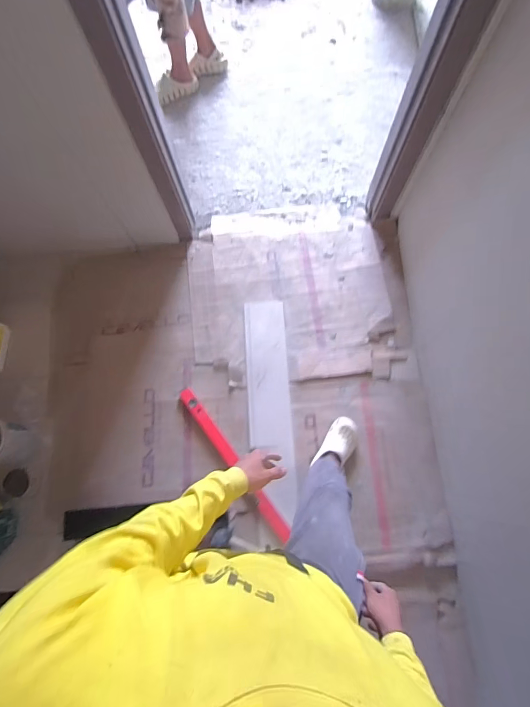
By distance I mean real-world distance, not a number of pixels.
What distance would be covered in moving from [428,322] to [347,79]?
137.2cm

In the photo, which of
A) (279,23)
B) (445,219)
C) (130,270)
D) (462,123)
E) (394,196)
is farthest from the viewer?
(279,23)

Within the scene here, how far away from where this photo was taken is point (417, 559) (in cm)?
121.6

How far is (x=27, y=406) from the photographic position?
52.13 inches

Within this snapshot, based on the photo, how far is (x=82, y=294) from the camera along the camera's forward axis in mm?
1498

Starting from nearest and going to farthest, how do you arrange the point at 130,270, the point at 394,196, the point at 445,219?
the point at 445,219
the point at 394,196
the point at 130,270

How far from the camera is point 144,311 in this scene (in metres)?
1.52

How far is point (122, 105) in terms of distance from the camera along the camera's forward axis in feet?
3.12

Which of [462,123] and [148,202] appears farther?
[148,202]

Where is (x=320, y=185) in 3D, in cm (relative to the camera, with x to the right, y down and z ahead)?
(26.5, -79.9, 165.6)

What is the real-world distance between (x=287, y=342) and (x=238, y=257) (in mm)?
447

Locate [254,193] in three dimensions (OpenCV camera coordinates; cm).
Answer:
(-5.2, -76.0, 165.4)

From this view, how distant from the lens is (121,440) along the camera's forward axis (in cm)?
135.2

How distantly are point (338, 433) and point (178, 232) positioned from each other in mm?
1075

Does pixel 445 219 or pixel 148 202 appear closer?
pixel 445 219

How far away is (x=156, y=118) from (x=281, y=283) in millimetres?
718

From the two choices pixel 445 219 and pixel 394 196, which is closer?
pixel 445 219

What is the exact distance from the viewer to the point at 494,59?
843 millimetres

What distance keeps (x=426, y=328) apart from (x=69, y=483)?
1.49 meters

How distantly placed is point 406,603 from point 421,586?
2.95 inches

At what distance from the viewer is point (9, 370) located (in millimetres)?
1362

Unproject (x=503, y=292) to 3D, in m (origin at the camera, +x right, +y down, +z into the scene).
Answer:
(0.727, -0.187, 1.064)

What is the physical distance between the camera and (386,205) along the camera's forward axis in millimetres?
1428
